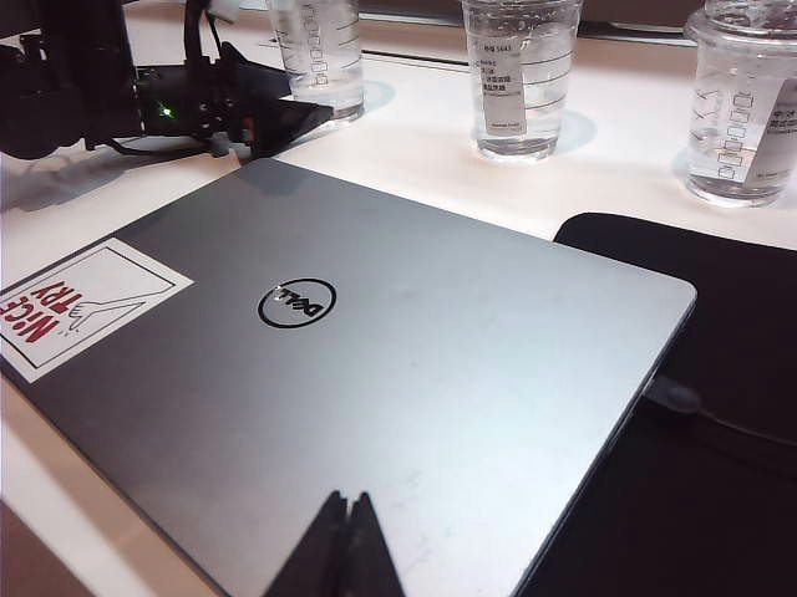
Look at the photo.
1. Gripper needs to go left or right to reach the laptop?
left
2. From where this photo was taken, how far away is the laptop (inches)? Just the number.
10.5
